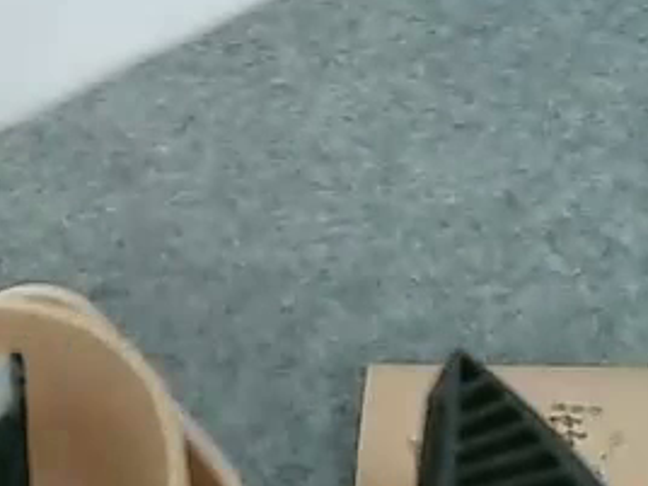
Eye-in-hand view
which one is more distant the spot at column 460, row 47 or the spot at column 356, row 470
Answer:
Probably the spot at column 460, row 47.
Tell me the distance from the camera to the spot at column 385, row 247.
Answer:
0.374 metres from the camera.
Measure how far the spot at column 460, row 47 and the spot at column 598, row 356 are from each other.
Answer:
About 0.122 metres apart.
How far away does the spot at column 617, row 315 sit from the point where this was shot?
Answer:
Its depth is about 0.383 metres.
Quick check: how far is the spot at column 356, row 470 from the spot at column 385, row 247?
Answer:
About 0.080 metres, straight-line.
Give the 3D distance separating the spot at column 182, row 223 and the spot at column 617, row 315.
Answer:
About 0.144 metres.
Need depth of the spot at column 182, row 223 from the camera.
Answer:
Roughly 0.364 metres.
